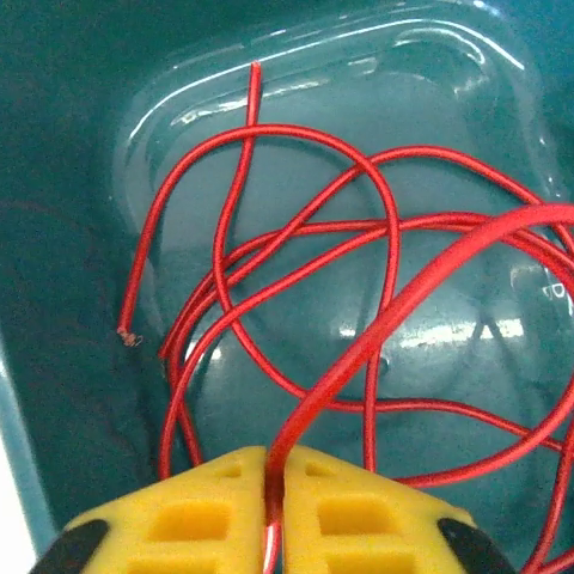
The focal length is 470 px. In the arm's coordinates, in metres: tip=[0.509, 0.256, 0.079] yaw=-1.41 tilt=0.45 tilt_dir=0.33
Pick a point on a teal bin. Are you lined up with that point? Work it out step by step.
Teal bin: at (67, 104)
Going straight down, the gripper lands at: (286, 401)
Gap right in the picture: about -0.055 m
Gap up in the picture: about 0.084 m
Picture right, in the arm's axes = (cos(yaw), sin(yaw)) = (cos(-1.41), sin(-1.41)) = (0.160, -0.987)
Picture up, in the arm's axes = (-sin(yaw), cos(yaw)) = (0.987, 0.160)
Move = gap right * picture right + gap up * picture up = -0.055 * (0.160, -0.987) + 0.084 * (0.987, 0.160) = (0.074, 0.068) m
Goal = tip + move = (0.509, 0.256) + (0.074, 0.068) = (0.583, 0.324) m
Distance to move = sqrt(0.074^2 + 0.068^2) = 0.100 m
Lined up (within 0.02 m)? 0.100 >= 0.02, so no
